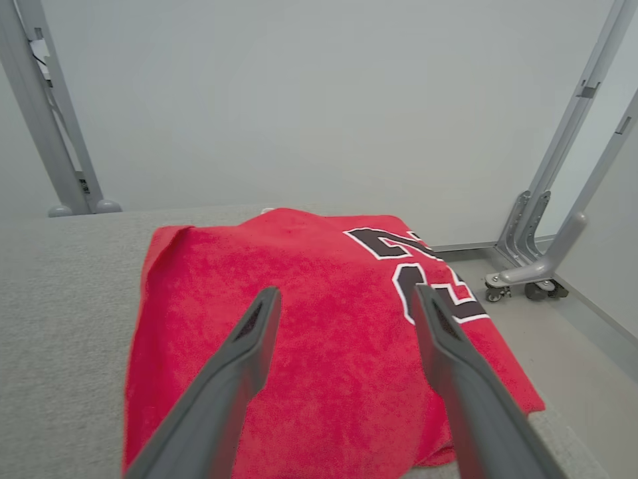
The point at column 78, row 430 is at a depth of 162 millimeters.
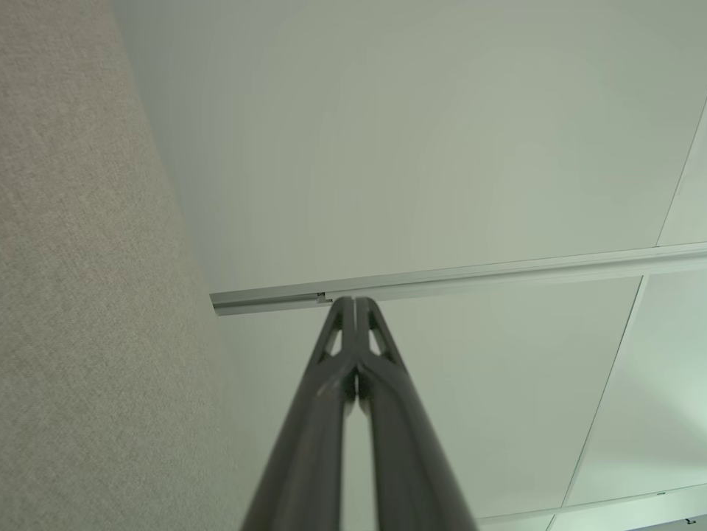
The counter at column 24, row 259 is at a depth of 189 millimeters.
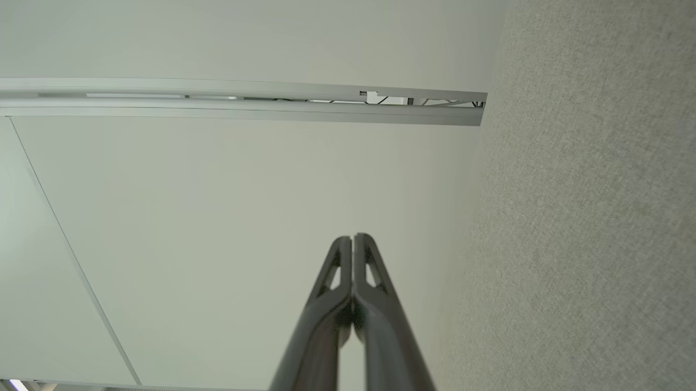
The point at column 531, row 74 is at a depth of 280 millimeters.
